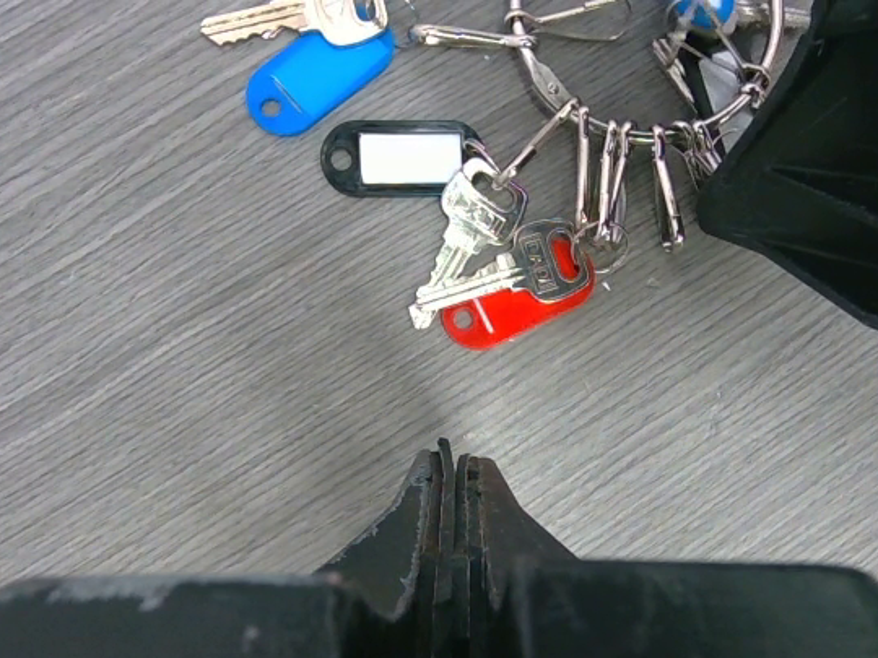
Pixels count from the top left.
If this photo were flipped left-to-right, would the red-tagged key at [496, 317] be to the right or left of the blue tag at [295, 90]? left
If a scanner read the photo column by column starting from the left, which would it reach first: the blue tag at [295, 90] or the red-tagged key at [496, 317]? the blue tag
